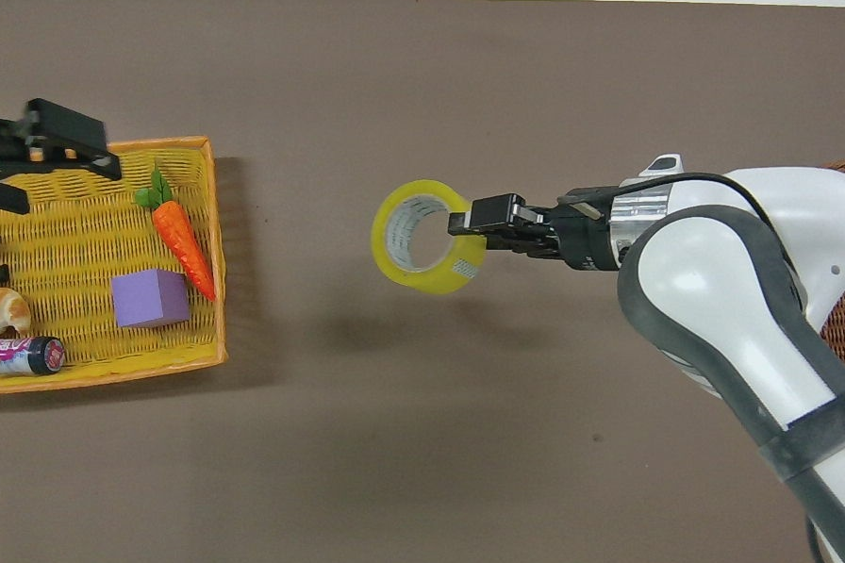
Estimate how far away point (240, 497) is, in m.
0.828
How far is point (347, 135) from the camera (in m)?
0.876
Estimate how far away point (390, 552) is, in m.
0.817
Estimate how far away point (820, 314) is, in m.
0.444
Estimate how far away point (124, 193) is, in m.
0.853
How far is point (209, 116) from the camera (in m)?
0.876
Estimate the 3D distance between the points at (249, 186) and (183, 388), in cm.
27.8
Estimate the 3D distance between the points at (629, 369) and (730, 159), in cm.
31.6
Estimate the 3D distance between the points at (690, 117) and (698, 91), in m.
0.039
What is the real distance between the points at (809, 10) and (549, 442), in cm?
68.6
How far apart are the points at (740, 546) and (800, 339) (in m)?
0.588
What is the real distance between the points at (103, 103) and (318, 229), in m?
0.347
